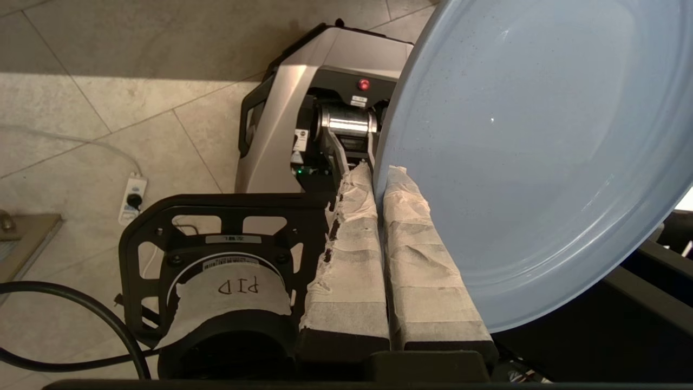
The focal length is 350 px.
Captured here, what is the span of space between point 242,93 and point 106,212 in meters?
0.57

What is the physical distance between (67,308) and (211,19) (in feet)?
3.59

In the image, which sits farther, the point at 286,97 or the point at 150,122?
the point at 150,122

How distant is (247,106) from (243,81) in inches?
7.99

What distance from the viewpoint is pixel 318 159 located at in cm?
102.7

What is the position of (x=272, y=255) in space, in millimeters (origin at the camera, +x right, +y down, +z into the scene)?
(-59, 43, 278)

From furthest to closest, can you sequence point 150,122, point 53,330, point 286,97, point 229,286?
point 53,330 > point 150,122 > point 286,97 > point 229,286

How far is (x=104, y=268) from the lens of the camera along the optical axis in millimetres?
1188

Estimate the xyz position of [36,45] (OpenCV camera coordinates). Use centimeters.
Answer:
(-77.3, -38.7, 86.6)

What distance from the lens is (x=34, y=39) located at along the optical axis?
2.822 feet

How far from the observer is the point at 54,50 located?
2.890 ft

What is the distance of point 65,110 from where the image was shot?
94.4 centimetres

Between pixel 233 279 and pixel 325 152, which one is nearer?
pixel 233 279

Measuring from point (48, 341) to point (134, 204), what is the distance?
687 millimetres

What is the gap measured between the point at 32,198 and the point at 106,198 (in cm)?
18.8

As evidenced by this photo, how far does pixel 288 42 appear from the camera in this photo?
1.02m

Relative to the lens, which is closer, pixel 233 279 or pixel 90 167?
pixel 233 279

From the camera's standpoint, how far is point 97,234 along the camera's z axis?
112.7 cm

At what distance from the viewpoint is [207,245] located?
10.37 inches

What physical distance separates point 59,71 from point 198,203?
3.158 feet

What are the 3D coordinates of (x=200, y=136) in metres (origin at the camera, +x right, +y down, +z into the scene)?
(-0.453, -0.199, 1.078)

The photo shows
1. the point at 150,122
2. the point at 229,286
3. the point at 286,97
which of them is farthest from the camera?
the point at 150,122

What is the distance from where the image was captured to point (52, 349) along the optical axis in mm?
1284
